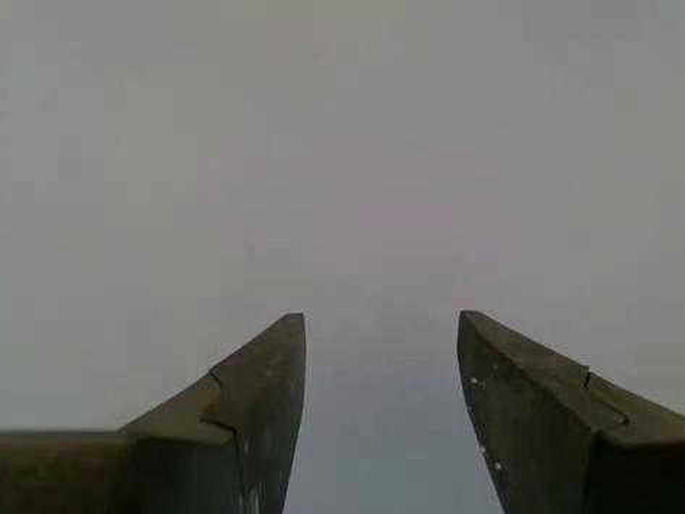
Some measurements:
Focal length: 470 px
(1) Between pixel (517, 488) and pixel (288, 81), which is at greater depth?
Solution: Pixel (288, 81)
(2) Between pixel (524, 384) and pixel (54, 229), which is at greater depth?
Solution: Pixel (54, 229)
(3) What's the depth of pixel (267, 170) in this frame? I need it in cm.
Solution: 16.5 centimetres
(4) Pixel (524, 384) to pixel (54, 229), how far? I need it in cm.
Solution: 15.7 centimetres
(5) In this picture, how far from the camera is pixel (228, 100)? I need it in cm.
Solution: 17.6 centimetres
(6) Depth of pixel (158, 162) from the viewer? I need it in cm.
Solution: 16.8 centimetres
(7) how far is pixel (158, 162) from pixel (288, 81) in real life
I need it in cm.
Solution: 5.7 centimetres
